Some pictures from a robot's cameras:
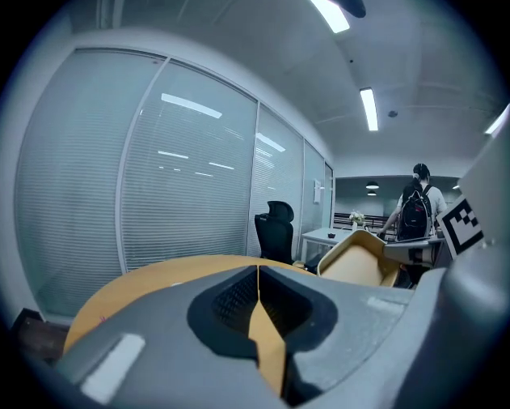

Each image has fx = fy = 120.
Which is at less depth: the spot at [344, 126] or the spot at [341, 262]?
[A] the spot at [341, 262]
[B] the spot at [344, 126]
[A]
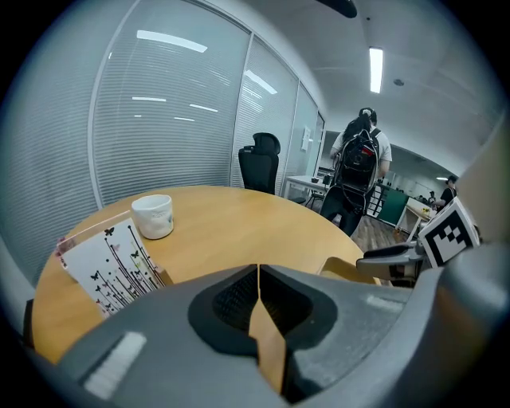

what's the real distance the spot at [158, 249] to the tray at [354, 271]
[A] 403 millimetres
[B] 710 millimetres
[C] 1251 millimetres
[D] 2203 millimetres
[A]
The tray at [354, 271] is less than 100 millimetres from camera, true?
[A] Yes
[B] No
[B]
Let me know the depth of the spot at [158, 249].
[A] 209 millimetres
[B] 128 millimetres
[A]
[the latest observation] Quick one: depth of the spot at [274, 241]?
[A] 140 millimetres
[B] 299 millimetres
[B]
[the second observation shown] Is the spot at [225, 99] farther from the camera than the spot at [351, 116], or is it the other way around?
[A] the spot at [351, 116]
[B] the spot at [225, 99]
[A]
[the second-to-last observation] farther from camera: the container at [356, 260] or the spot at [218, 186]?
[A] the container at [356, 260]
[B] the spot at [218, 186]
[B]
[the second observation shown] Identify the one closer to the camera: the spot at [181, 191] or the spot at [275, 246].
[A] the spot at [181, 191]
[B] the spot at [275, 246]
[B]
